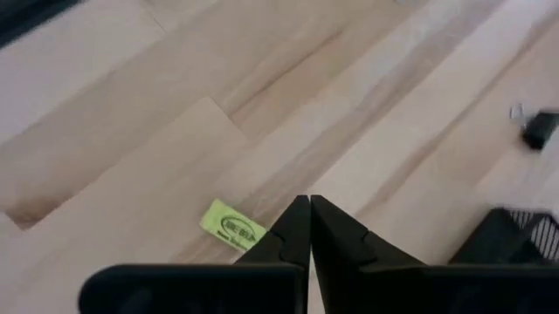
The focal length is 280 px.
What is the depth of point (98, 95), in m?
0.173
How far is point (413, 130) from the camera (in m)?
0.219
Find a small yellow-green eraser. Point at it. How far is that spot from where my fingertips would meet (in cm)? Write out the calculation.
Where the fingertips would meet: pixel (308, 206), depth ≈ 10.9 cm
Small yellow-green eraser: pixel (224, 222), depth ≈ 17.8 cm
Ahead = object depth − fingertip depth = 17.8 − 10.9 = 6.9 cm
Right of the fingertips ≈ -4.6 cm
Down from the fingertips ≈ 2.2 cm
Total distance = √(ahead² + right² + down²) = √(6.9² + (-4.6)² + 2.2²) = 8.6 cm
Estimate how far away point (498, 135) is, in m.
0.237
